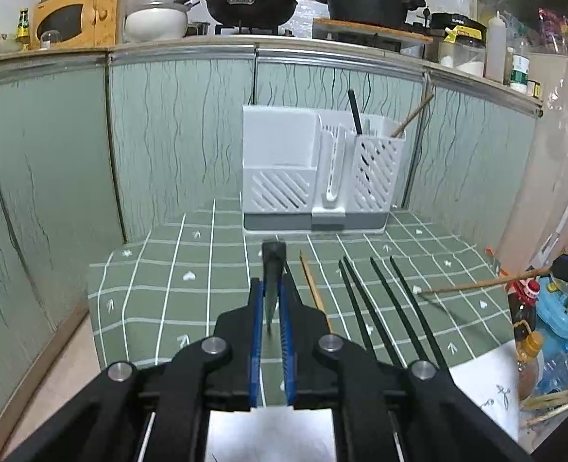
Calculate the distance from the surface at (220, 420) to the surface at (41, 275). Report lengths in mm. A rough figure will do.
642 mm.
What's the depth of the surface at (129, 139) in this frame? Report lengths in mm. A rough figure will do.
783 mm.
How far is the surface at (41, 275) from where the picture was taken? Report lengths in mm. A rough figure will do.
550 mm.
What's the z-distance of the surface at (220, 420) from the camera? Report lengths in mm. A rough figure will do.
206 mm.
